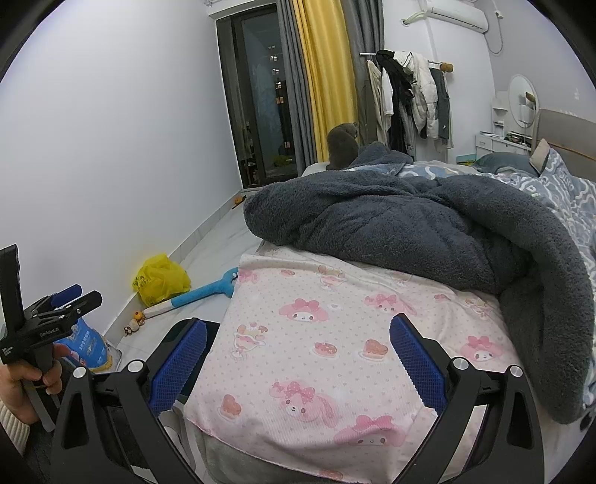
### Is the grey fleece blanket at column 409, row 227 nearer to the camera than the pink patterned sheet at column 335, row 335, or the other way round?
The pink patterned sheet is in front.

### Of the spot at column 377, row 218 and the grey cat at column 341, row 147, is the latter farther from the camera?
Yes

### Out of the spot at column 270, row 100 and the spot at column 192, row 178, which is closer in?
Pretty sure it's the spot at column 192, row 178.

